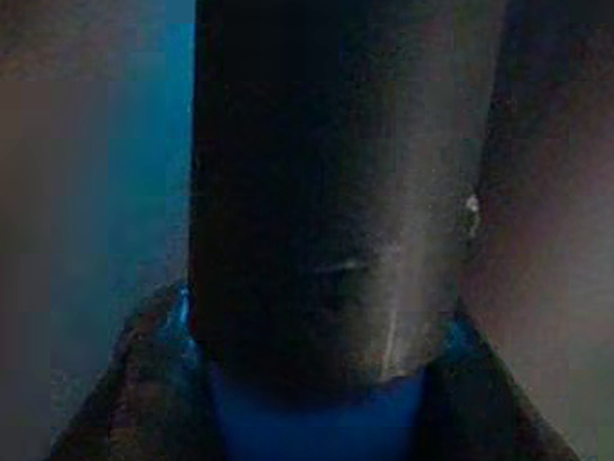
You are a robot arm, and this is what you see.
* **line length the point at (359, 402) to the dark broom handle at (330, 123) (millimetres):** 25
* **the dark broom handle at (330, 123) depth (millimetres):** 56
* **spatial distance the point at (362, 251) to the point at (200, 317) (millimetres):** 16
